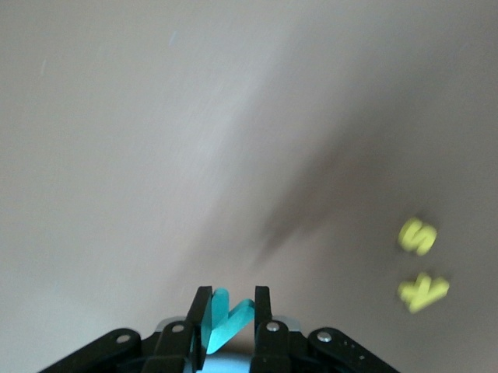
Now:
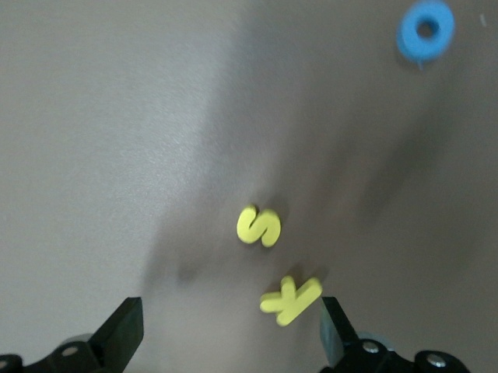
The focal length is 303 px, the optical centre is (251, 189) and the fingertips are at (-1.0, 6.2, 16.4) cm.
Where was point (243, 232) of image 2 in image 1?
[407, 241]
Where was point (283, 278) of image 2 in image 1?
[421, 273]
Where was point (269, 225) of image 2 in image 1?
[427, 239]
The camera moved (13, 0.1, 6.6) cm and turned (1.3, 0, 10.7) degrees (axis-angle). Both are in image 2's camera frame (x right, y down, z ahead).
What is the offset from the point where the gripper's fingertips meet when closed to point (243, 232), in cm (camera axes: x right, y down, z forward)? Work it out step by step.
Match in image 1: (407, 241)
Lens distortion: small
Without the rotation = (407, 241) rotated by (-1.3, 0, -10.7) degrees = (415, 218)
Shift in x = 415 - 243 = 172 px
Pixels from centre = 415 - 251 = 164 px
Depth = (focal length * move right - pixels from centre * move ahead) / shift = (303 * 13 - 164 * 6.6) / 172 = (3939 - 1082.4) / 172 = 2856.6 / 172 = 16.6 cm
Right of the camera = (x - centre x) * depth / focal length = (243 - 251) * 16.6 / 303 = -0.4 cm
Down from the camera = (y - centre y) * depth / focal length = (232 - 189) * 16.6 / 303 = 2.4 cm
From the fingertips = (right, down, depth) - fingertips = (-0.4, 2.4, 16.6) - (-1.0, 6.2, 16.4) = (0.6, -3.8, 0.2) cm
Between the fingers? no
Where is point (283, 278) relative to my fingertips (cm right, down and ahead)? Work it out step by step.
Match in image 1: (421, 273)
Lens distortion: small
Without the rotation = (421, 273) rotated by (-1.3, 0, -10.7) degrees = (435, 247)
Shift in x = 435 - 283 = 152 px
Pixels from centre = 435 - 251 = 184 px
Depth = (focal length * move right - pixels from centre * move ahead) / shift = (303 * 13 - 184 * 6.6) / 152 = (3939 - 1214.4) / 152 = 2724.6 / 152 = 17.9 cm
Right of the camera = (x - centre x) * depth / focal length = (283 - 251) * 17.9 / 303 = 1.9 cm
Down from the camera = (y - centre y) * depth / focal length = (278 - 189) * 17.9 / 303 = 5.3 cm
From the fingertips = (right, down, depth) - fingertips = (1.9, 5.3, 17.9) - (-1.0, 6.2, 16.4) = (2.9, -0.9, 1.5) cm
Between the fingers? no
